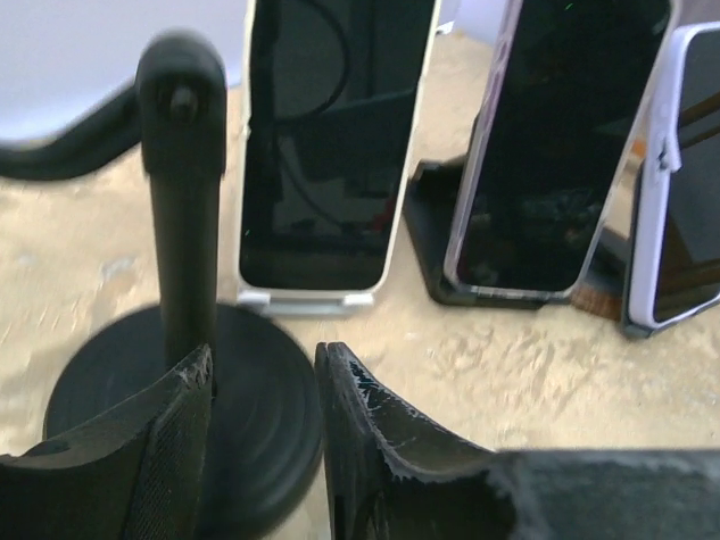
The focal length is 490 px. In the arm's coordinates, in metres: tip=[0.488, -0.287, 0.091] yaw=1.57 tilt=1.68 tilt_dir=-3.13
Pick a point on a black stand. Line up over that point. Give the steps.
Black stand: pixel (262, 465)
Going straight down, the gripper lands at: (263, 451)
Gap right in the image ≈ 0.000 m
Gap up in the image ≈ -0.005 m
Image right, in the arm's axes = (cos(yaw), sin(yaw)) = (cos(1.57), sin(1.57)) = (0.001, 1.000)
Image up, in the arm's axes = (-sin(yaw), cos(yaw)) = (-1.000, 0.001)
Move = gap right × image right + gap up × image up = 0.000 × (0.001, 1.000) + (-0.005) × (-1.000, 0.001) = (0.005, 0.000) m
Target = tip + move = (0.488, -0.287) + (0.005, 0.000) = (0.493, -0.287) m
Distance to move = √(0.005² + 0.000²) = 0.005 m
Lined up to begin with (within 0.02 m)? 0.005 < 0.02, so yes
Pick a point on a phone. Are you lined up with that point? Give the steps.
Phone: pixel (579, 40)
Going straight down, the gripper lands at: (263, 451)
Gap right in the image ≈ 0.122 m
Gap up in the image ≈ 0.127 m
Image right, in the arm's axes = (cos(yaw), sin(yaw)) = (cos(1.57), sin(1.57)) = (0.001, 1.000)
Image up, in the arm's axes = (-sin(yaw), cos(yaw)) = (-1.000, 0.001)
Move = gap right × image right + gap up × image up = 0.122 × (0.001, 1.000) + 0.127 × (-1.000, 0.001) = (-0.127, 0.122) m
Target = tip + move = (0.488, -0.287) + (-0.127, 0.122) = (0.361, -0.165) m
Distance to move = √((-0.127)² + 0.122²) = 0.176 m
Lined up (within 0.02 m)? 0.176 ≥ 0.02, so no
